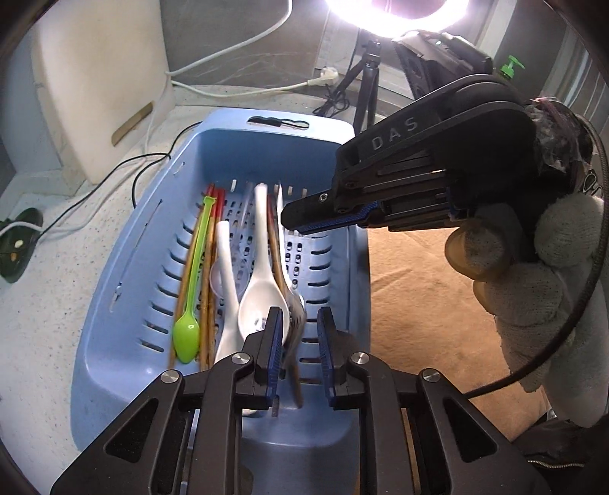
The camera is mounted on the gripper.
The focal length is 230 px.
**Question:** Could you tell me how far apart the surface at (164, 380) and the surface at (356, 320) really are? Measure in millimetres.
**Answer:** 108 mm.

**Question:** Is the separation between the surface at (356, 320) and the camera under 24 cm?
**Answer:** Yes.

